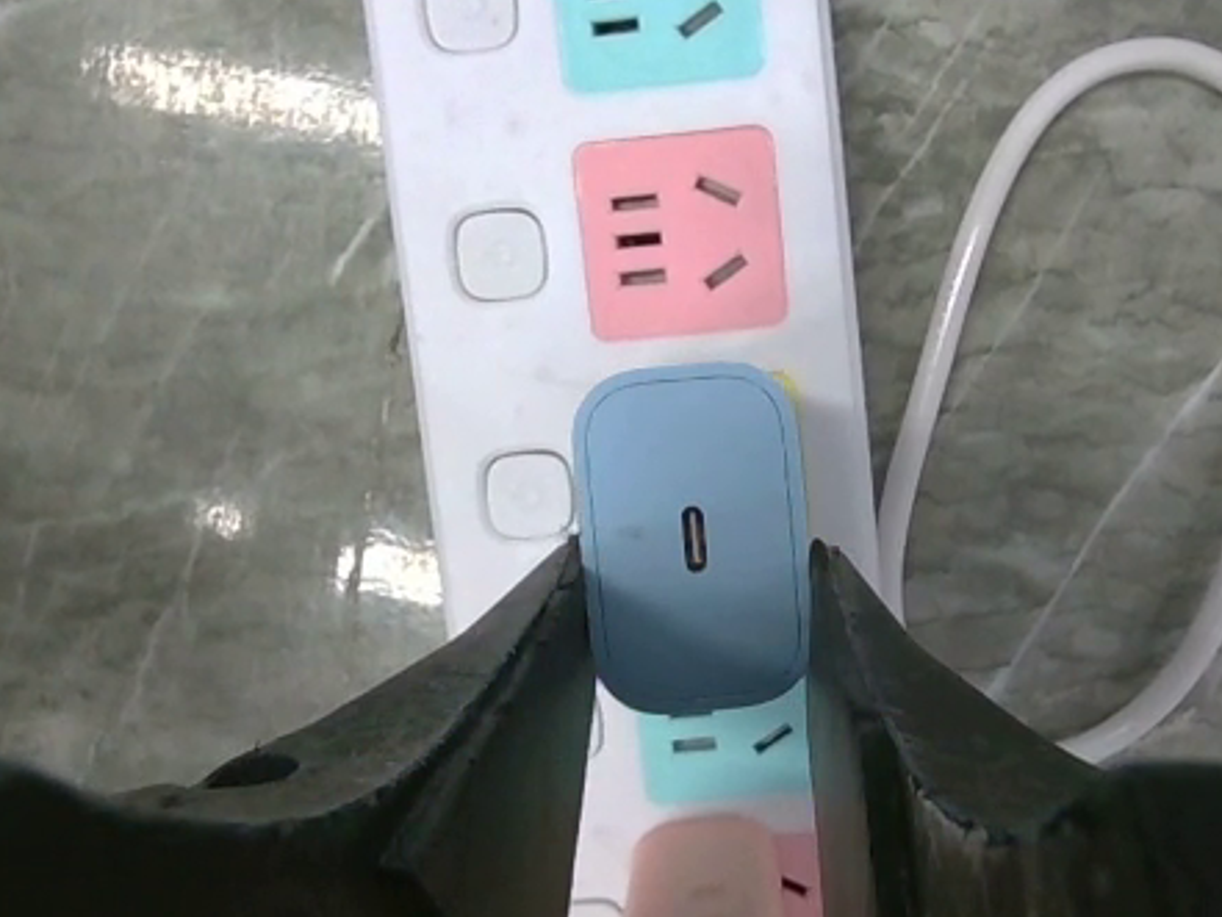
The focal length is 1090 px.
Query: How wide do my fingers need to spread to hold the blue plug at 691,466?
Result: Around 2.7 cm, I'd say.
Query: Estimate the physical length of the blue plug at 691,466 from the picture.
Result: It measures roughly 4.3 cm.
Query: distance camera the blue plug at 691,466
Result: I'd estimate 13.1 cm.
